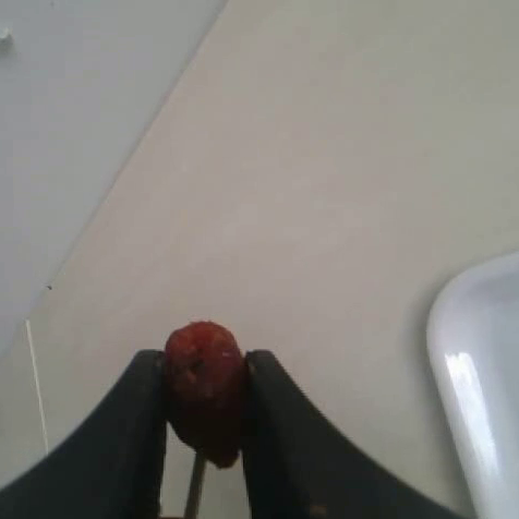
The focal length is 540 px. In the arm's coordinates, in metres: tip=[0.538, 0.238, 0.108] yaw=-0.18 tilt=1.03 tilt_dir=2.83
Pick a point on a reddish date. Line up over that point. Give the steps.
Reddish date: at (203, 386)
Where the gripper would land: (513, 293)
Error right in the image ≈ 0.012 m, ignoring height (the point only appears left of the landing spot because of the viewpoint)
Error up in the image ≈ 0.007 m, ignoring height (the point only appears below the landing spot because of the viewpoint)
Image right, in the arm's axes = (cos(yaw), sin(yaw)) = (cos(-0.18), sin(-0.18)) = (0.984, -0.179)
Image up, in the arm's axes = (-sin(yaw), cos(yaw)) = (0.179, 0.984)
Move = error right * image right + error up * image up = 0.012 * (0.984, -0.179) + 0.007 * (0.179, 0.984) = (0.013, 0.005) m
Target = tip + move = (0.538, 0.238) + (0.013, 0.005) = (0.551, 0.243) m
Length of the move = sqrt(0.013^2 + 0.005^2) = 0.014 m
Lined up before the move (within 0.02 m)? 0.014 < 0.02, so yes
